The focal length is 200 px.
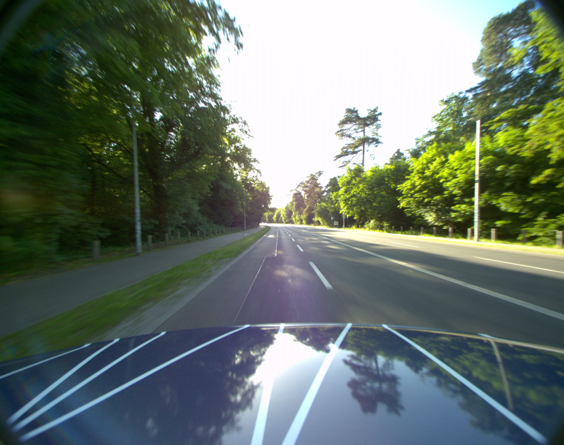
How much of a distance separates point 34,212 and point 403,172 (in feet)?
111

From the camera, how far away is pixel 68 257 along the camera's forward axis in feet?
28.8

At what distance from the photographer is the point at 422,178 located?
63.9 feet

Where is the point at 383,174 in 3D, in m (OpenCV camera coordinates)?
(14.38, -7.20, 28.47)

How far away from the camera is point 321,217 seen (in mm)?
62939

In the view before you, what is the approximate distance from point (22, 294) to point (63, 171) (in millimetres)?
3890

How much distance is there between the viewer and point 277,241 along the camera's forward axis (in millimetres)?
17335

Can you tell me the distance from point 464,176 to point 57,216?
898 inches

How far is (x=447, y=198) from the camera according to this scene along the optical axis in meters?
18.0

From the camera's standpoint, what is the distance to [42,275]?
6.28 metres

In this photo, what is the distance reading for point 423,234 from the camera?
20156 mm

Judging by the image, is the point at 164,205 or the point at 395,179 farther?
the point at 395,179

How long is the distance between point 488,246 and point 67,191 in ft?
65.4

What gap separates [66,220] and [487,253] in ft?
55.6

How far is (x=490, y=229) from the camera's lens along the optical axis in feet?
49.6

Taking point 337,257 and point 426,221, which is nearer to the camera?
point 337,257

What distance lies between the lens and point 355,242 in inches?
572

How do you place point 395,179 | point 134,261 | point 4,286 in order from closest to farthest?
1. point 4,286
2. point 134,261
3. point 395,179

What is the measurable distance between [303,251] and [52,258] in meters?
9.94

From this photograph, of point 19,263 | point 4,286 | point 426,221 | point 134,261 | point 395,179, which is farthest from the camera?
point 395,179

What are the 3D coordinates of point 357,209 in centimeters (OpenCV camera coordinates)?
(1268, -255, 3361)

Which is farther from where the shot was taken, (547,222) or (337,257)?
(547,222)

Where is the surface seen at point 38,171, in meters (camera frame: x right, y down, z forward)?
(-7.68, -1.67, 6.23)
